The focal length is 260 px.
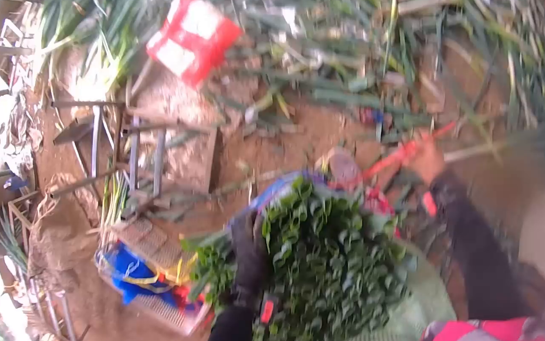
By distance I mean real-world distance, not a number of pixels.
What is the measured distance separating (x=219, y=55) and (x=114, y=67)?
1.971 feet

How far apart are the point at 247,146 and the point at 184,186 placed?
1.174 feet

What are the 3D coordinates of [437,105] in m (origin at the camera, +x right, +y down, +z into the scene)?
(0.721, -0.272, 0.961)

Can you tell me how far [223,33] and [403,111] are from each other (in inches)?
30.80

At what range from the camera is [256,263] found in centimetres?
46.6

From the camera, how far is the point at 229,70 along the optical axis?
1.02 m

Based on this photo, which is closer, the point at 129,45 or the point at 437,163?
the point at 437,163

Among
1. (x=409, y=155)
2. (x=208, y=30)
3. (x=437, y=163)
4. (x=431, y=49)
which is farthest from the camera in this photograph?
(x=431, y=49)

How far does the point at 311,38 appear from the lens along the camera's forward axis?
2.812 ft

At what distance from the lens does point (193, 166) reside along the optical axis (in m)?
1.15

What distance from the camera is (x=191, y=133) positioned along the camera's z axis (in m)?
1.12

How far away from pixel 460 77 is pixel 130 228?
1.70 m

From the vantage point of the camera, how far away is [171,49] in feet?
2.54

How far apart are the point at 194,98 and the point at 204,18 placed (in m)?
0.40

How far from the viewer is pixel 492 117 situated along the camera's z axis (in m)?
0.91

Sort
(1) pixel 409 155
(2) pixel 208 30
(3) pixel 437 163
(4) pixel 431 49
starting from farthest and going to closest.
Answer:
(4) pixel 431 49 > (2) pixel 208 30 > (1) pixel 409 155 > (3) pixel 437 163

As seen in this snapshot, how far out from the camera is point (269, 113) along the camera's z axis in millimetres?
1045

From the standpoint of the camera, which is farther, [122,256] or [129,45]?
[122,256]

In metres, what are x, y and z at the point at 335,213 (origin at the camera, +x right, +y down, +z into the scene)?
(0.114, 0.080, 0.465)

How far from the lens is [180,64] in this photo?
80.1cm

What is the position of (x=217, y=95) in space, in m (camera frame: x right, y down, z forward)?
(-0.238, -0.308, 1.053)

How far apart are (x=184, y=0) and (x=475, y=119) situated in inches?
52.87
